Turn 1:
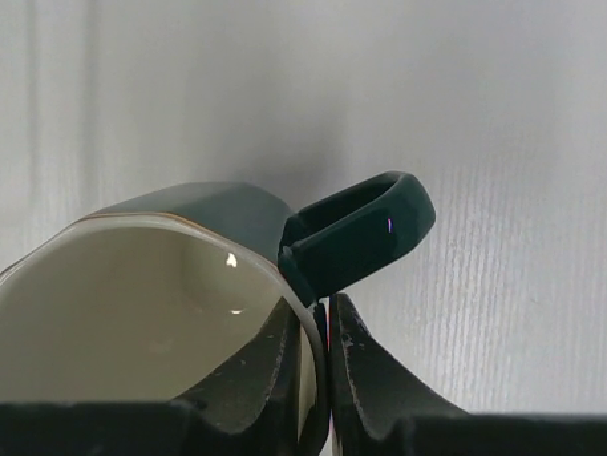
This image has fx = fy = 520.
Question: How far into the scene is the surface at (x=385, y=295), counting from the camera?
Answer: 23.9 centimetres

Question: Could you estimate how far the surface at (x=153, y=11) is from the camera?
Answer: 23.5 centimetres

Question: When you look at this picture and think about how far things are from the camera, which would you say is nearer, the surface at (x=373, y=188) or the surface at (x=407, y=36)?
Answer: The surface at (x=373, y=188)

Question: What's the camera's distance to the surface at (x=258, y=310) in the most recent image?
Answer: 21.7 centimetres

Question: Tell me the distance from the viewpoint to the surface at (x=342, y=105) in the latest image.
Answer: 23.1 centimetres

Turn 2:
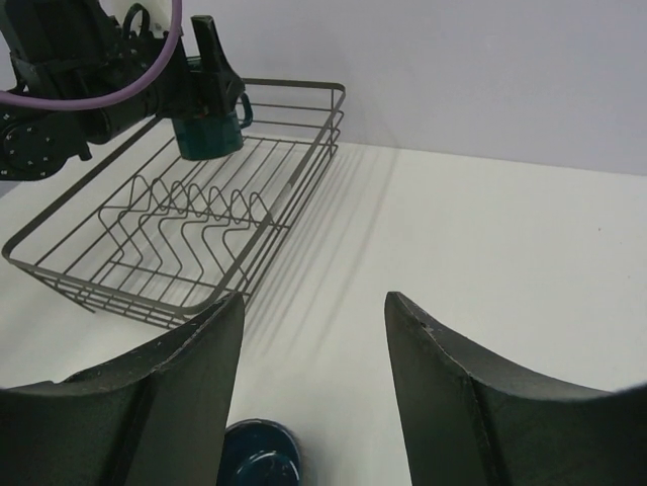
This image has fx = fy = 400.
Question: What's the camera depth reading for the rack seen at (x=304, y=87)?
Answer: 59.8 centimetres

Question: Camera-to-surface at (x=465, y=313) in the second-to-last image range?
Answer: 23.6 centimetres

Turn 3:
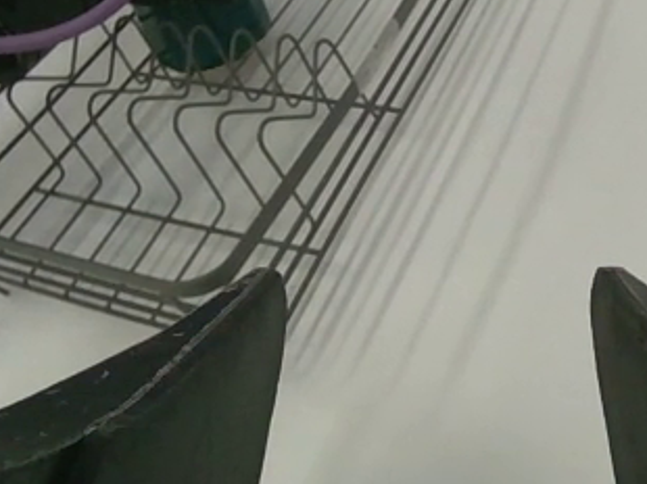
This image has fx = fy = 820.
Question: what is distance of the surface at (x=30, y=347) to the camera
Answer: 48.3 centimetres

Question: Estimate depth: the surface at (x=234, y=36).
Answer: 55.3 centimetres

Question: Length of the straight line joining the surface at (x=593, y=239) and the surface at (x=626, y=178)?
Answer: 4.6 centimetres

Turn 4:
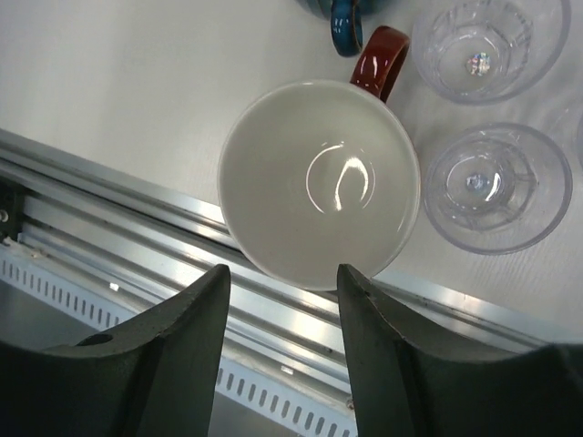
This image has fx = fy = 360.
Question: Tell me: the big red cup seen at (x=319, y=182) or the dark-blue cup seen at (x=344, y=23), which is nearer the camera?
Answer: The dark-blue cup

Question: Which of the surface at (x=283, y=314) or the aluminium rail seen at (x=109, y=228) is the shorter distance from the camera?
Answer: The surface at (x=283, y=314)

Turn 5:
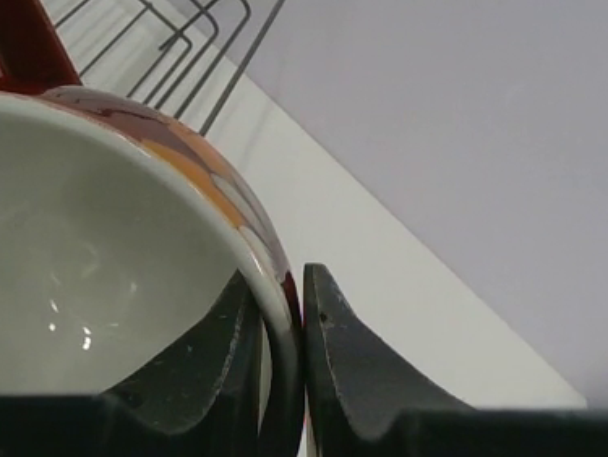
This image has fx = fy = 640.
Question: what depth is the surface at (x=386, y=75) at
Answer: 49.5 centimetres

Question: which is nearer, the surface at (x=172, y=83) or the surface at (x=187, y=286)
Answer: The surface at (x=187, y=286)

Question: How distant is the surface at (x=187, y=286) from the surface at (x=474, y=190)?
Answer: 42.8 centimetres

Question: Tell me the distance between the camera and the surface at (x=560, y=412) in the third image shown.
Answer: 37.0 centimetres

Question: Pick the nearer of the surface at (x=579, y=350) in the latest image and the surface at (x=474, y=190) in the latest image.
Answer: The surface at (x=474, y=190) in the latest image

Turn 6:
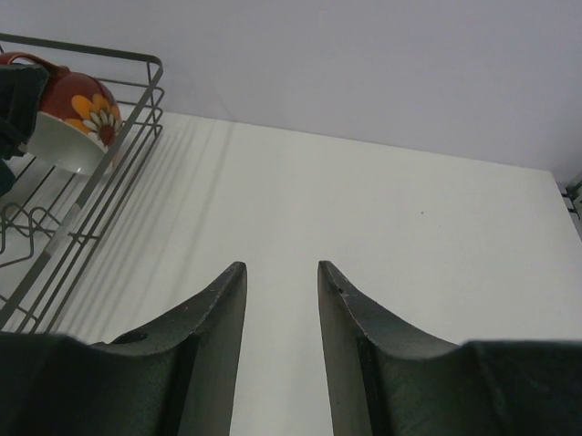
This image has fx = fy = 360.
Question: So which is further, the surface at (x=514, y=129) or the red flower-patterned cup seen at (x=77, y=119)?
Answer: The surface at (x=514, y=129)

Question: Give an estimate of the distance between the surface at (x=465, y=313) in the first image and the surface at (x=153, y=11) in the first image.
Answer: 19.6 centimetres

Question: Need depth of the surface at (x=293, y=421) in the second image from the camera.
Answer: 35.6 centimetres

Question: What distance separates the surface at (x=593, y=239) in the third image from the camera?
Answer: 42.1 centimetres

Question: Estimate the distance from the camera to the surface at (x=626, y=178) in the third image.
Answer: 43.9 centimetres

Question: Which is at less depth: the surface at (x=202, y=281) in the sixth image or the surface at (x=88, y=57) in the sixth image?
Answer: The surface at (x=202, y=281) in the sixth image

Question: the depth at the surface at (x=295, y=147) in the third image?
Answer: 52.1 centimetres

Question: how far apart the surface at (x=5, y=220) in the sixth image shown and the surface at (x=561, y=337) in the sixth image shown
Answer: 61.5 centimetres

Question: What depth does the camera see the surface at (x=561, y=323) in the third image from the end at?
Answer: 22.9 centimetres

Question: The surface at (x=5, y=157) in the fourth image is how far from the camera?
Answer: 37.5 centimetres

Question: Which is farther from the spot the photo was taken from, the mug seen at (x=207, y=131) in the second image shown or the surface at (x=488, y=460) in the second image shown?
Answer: The mug seen at (x=207, y=131) in the second image shown

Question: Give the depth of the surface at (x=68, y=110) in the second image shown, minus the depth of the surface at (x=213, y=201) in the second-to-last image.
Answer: 19.7 centimetres

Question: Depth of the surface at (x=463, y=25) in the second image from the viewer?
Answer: 48.5 centimetres

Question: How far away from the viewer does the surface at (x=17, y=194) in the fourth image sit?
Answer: 36.4 centimetres

